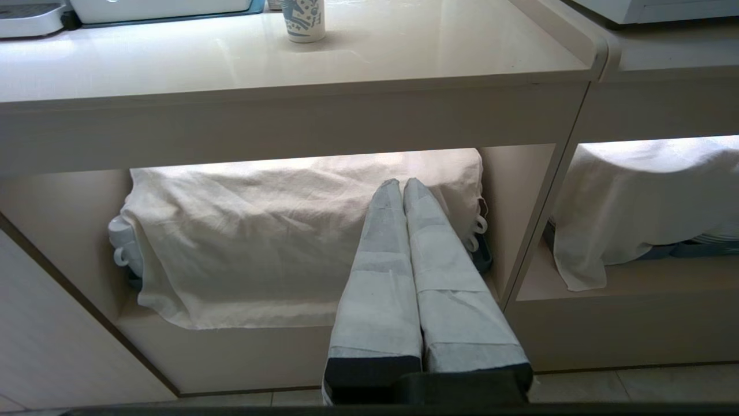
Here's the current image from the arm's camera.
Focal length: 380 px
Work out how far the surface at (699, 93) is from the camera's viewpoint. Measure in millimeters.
460 millimeters
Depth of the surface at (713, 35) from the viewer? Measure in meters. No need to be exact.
0.49 meters
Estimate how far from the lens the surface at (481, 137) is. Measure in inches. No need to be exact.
19 inches
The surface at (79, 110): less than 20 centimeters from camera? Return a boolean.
false
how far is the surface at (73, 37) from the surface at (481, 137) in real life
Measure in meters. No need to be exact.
0.65 meters
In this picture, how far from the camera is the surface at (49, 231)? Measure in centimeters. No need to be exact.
63 centimeters
